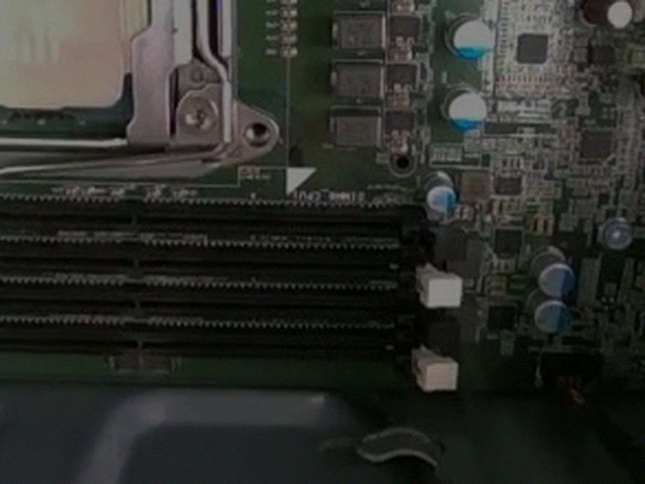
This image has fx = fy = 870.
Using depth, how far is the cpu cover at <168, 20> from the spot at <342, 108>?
41 mm
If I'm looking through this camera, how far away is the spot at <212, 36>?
181 mm
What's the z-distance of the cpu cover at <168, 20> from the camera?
178 mm
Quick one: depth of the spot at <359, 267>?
199 mm
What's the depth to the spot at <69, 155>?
192 mm
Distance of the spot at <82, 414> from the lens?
203 mm
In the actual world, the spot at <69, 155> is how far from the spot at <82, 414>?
60 mm
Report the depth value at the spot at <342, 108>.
190 mm
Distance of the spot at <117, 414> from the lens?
205 mm
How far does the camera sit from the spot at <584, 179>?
197 mm
